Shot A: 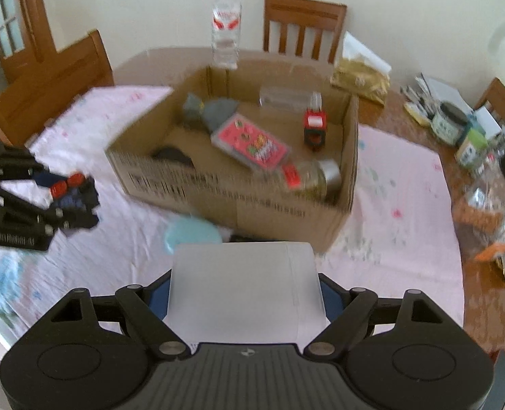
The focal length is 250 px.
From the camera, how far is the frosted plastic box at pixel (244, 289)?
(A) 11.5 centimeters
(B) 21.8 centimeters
(A) 11.5 centimeters
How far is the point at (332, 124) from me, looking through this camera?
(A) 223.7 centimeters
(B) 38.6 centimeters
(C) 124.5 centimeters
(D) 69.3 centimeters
(B) 38.6 centimeters
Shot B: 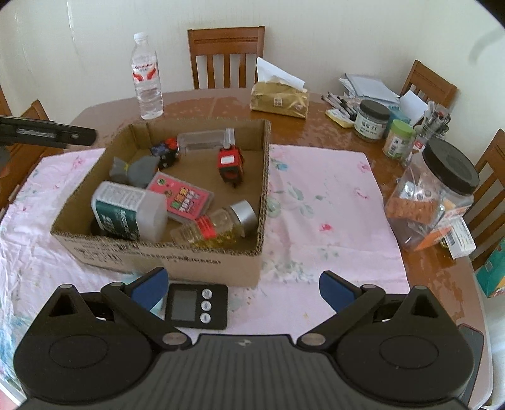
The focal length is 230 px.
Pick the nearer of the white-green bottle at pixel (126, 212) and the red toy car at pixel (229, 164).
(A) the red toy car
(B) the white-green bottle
(B) the white-green bottle
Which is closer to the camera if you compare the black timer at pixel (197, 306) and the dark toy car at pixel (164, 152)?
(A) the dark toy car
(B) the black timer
(B) the black timer
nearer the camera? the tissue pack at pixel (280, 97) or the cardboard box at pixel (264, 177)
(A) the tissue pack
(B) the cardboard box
(B) the cardboard box
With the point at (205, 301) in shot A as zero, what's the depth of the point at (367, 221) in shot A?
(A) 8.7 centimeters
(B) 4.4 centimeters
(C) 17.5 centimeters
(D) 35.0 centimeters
(C) 17.5 centimeters
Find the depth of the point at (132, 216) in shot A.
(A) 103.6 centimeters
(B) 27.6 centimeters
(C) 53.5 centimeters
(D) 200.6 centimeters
(B) 27.6 centimeters
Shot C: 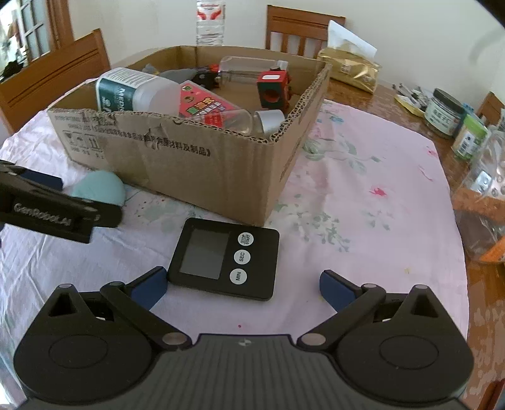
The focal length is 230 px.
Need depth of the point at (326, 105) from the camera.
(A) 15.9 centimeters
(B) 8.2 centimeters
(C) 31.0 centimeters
(C) 31.0 centimeters
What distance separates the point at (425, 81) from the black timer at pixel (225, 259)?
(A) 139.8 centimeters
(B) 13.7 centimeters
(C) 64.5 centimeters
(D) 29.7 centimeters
(A) 139.8 centimeters
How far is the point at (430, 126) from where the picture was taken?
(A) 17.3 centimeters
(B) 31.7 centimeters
(B) 31.7 centimeters
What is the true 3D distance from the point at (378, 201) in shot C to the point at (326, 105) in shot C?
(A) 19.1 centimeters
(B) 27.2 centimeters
(A) 19.1 centimeters
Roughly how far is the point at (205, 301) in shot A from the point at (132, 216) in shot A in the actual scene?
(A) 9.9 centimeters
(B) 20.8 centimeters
(B) 20.8 centimeters
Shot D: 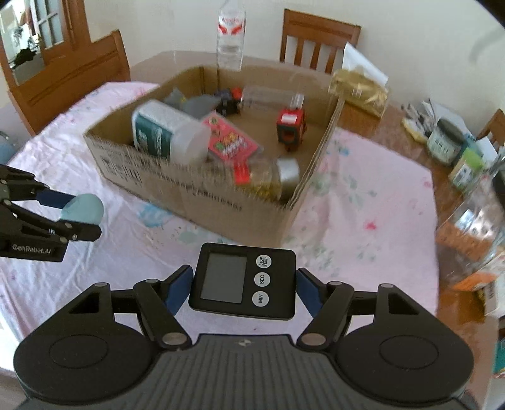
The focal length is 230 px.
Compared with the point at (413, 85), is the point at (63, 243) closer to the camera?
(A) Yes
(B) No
(A) Yes
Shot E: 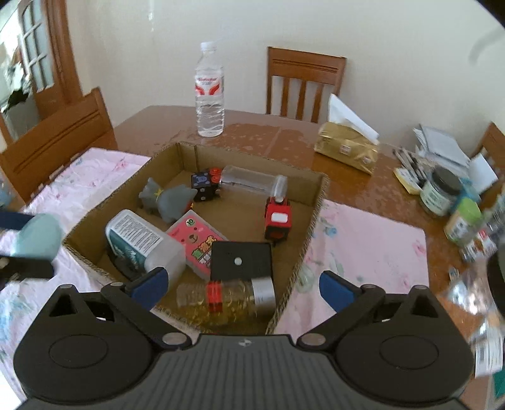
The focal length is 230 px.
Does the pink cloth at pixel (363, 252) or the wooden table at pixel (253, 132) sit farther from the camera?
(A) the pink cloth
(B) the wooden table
(B) the wooden table
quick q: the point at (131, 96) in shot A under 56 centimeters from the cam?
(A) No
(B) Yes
(B) Yes
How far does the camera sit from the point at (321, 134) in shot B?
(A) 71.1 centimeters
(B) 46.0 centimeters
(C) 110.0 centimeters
(B) 46.0 centimeters
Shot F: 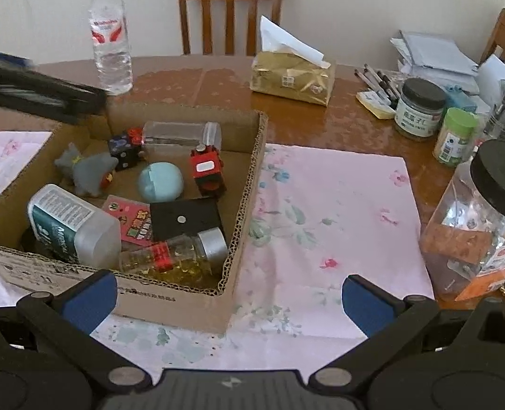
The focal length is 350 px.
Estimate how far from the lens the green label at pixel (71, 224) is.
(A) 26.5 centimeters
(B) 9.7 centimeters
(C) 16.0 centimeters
(A) 26.5 centimeters
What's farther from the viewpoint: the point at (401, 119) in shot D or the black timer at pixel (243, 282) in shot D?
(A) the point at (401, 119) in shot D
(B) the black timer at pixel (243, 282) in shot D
(A) the point at (401, 119) in shot D
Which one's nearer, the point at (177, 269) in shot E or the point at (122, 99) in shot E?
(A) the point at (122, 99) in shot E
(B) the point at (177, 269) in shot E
(B) the point at (177, 269) in shot E
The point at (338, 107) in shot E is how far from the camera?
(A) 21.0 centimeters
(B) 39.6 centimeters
(B) 39.6 centimeters
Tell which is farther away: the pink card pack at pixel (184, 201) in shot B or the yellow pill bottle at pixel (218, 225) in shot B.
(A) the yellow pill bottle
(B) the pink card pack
(B) the pink card pack
